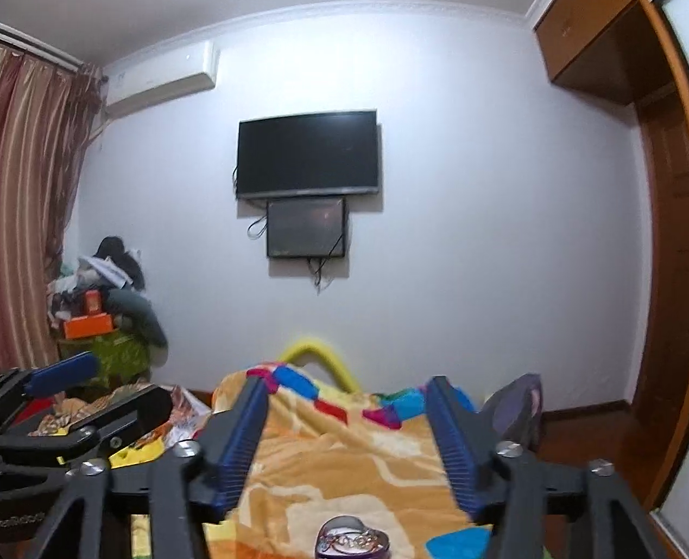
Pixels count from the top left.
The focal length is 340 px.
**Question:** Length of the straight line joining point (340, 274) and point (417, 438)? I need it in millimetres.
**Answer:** 1008 millimetres

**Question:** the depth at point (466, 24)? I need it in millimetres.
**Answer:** 1514 millimetres

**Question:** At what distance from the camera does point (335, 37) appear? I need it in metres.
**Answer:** 1.600 metres

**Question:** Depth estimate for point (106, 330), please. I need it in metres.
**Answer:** 1.409 metres

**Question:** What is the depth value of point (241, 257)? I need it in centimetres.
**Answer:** 173.3 centimetres

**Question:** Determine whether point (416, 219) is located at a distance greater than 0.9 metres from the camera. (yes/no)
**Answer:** yes

